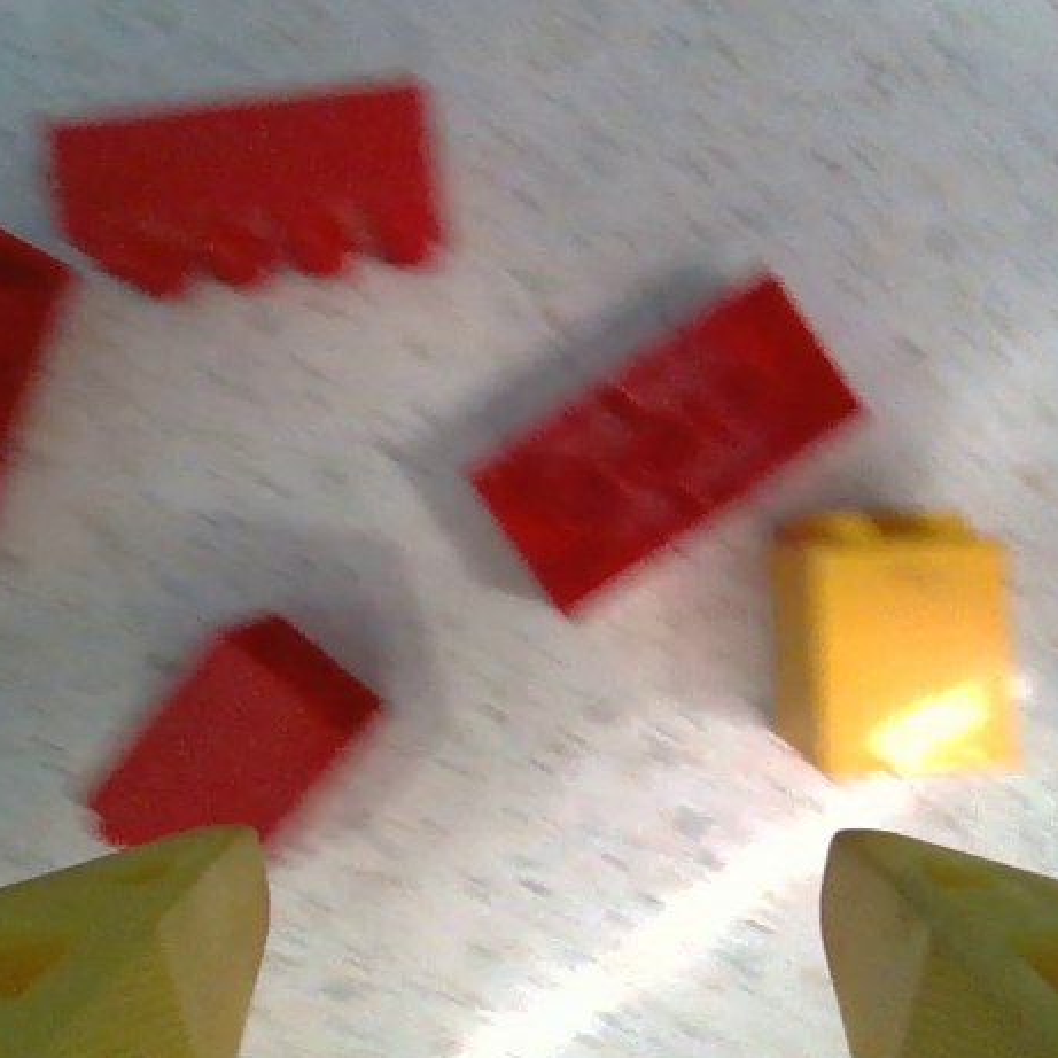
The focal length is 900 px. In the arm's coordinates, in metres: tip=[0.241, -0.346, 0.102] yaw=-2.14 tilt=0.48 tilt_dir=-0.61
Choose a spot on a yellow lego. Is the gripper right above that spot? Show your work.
Yellow lego: at (891, 643)
Where the gripper would land: (533, 725)
Error right in the image ≈ 0.058 m
Error up in the image ≈ 0.018 m
Image right, in the arm's axes = (cos(yaw), sin(yaw)) = (cos(-2.14), sin(-2.14)) = (-0.539, -0.842)
Image up, in the arm's axes = (-sin(yaw), cos(yaw)) = (0.842, -0.539)
Move = error right × image right + error up × image up = 0.058 × (-0.539, -0.842) + 0.018 × (0.842, -0.539) = (-0.016, -0.059) m
Goal = tip + move = (0.241, -0.346) + (-0.016, -0.059) = (0.225, -0.405) m
Length of the move = √((-0.016)² + (-0.059)²) = 0.061 m
Lined up (within 0.02 m)? 0.061 ≥ 0.02, so no
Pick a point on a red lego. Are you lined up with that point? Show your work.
Red lego: at (719, 407)
Where the gripper would land: (533, 725)
Error right in the image ≈ 0.032 m
Error up in the image ≈ 0.058 m
Image right, in the arm's axes = (cos(yaw), sin(yaw)) = (cos(-2.14), sin(-2.14)) = (-0.539, -0.842)
Image up, in the arm's axes = (-sin(yaw), cos(yaw)) = (0.842, -0.539)
Move = error right × image right + error up × image up = 0.032 × (-0.539, -0.842) + 0.058 × (0.842, -0.539) = (0.032, -0.058) m
Goal = tip + move = (0.241, -0.346) + (0.032, -0.058) = (0.273, -0.404) m
Length of the move = √(0.032² + (-0.058)²) = 0.066 m
Lined up (within 0.02 m)? 0.066 ≥ 0.02, so no
